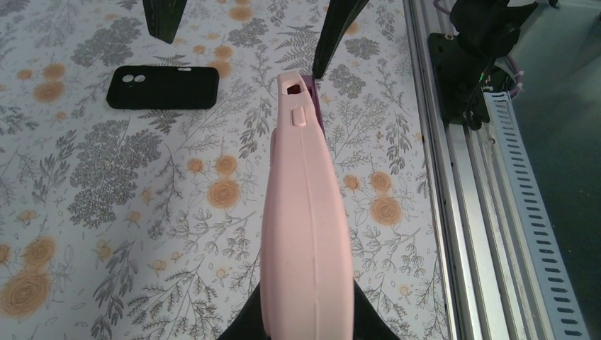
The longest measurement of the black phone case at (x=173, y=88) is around 0.152 metres.
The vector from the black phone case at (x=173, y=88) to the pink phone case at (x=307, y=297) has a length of 0.455 metres.
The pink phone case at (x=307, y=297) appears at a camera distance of 0.060 metres.
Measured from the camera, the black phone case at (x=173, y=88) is 0.448 metres away.
